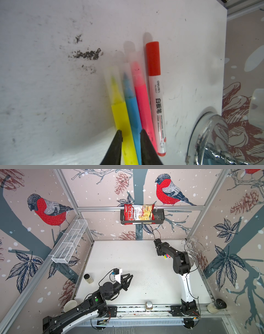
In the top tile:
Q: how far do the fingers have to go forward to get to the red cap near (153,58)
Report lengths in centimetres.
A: Around 5.0 centimetres to go.
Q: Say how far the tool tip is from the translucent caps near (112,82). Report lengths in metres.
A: It's 0.053 metres.
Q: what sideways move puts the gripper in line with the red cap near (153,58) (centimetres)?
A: Roughly 2.8 centimetres to the right.
